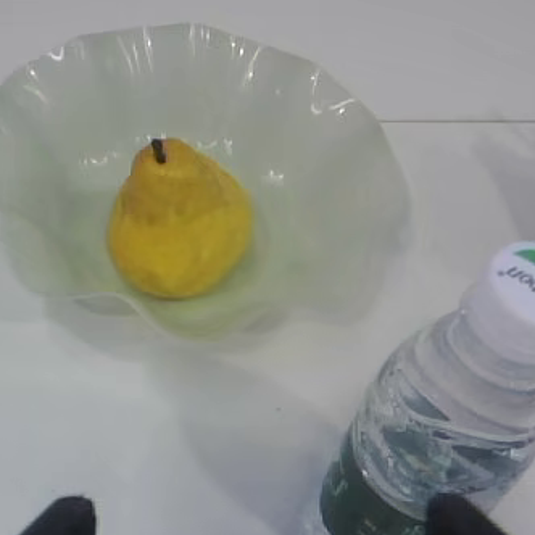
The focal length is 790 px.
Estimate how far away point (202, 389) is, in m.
0.387
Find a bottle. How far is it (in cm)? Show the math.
Position in the image: (450, 421)
Opposite edges: (376, 379), (534, 457)
Size in pixels = √((534 − 376)² + (457 − 379)²) = 176 px
Physical size ≈ 5.5 cm
Distance from the camera = focal length × physical size / size in pixels = 790 × 5.5 / 176 = 24.7 cm
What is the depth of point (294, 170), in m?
0.459
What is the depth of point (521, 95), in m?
0.560
